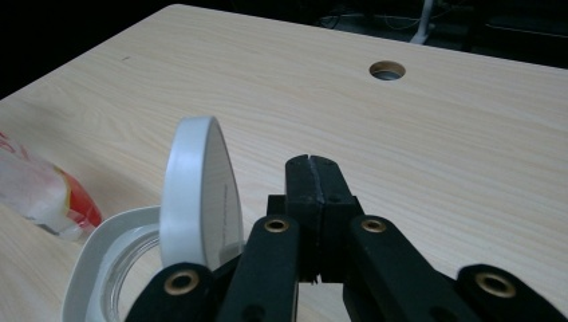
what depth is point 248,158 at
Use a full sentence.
Point 248,158 lies at roughly 334 millimeters from the camera.
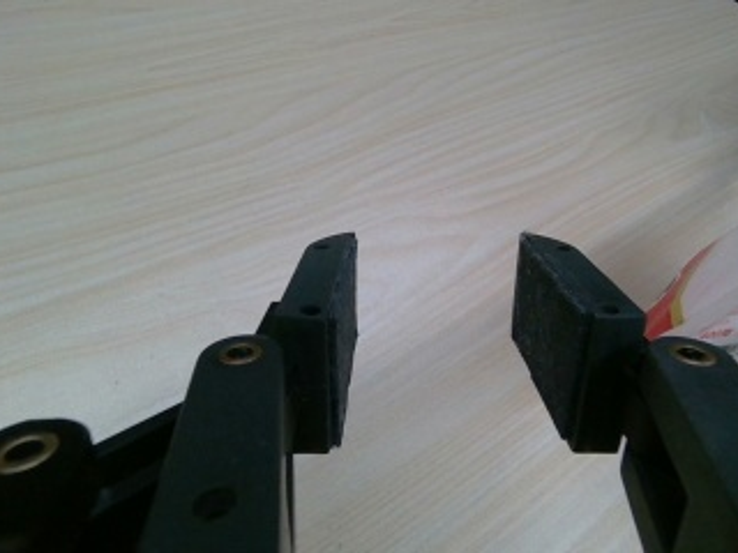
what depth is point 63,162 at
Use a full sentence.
Point 63,162 lies at roughly 245 millimeters from the camera.
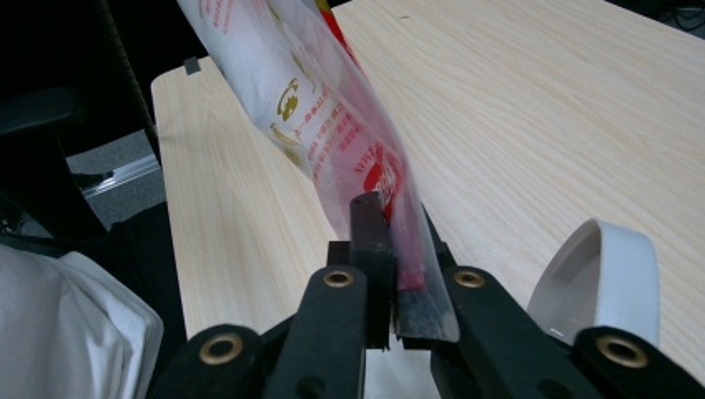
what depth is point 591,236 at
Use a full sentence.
Point 591,236 lies at roughly 82 millimeters from the camera.
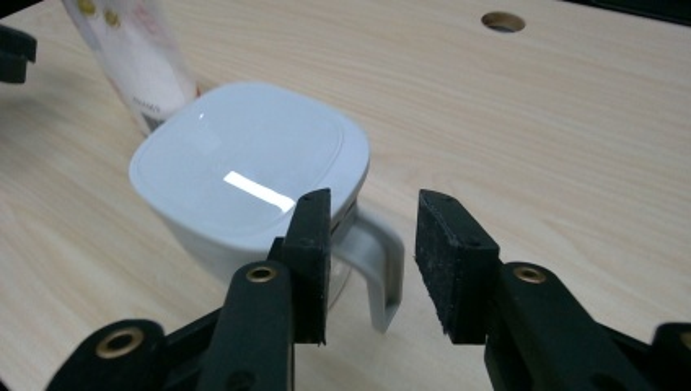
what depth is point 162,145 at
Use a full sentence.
Point 162,145 lies at roughly 147 millimeters from the camera.
